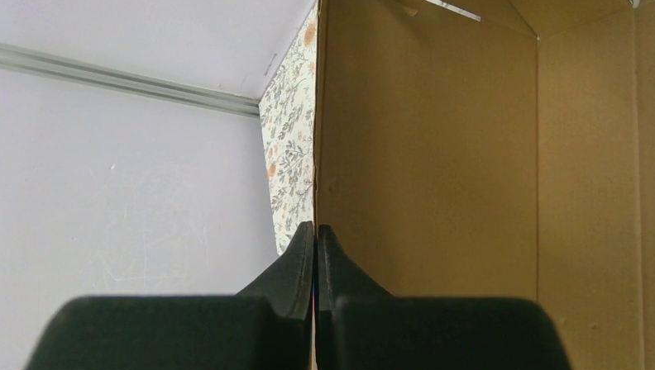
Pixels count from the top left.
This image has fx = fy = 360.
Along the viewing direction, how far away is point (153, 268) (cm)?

~57.4 centimetres.

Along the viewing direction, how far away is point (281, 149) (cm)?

~66.9 centimetres.

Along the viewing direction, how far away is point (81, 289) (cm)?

~51.2 centimetres.

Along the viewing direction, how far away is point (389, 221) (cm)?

~19.8 centimetres.

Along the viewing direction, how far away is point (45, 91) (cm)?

~62.5 centimetres.

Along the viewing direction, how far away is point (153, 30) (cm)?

~63.9 centimetres.

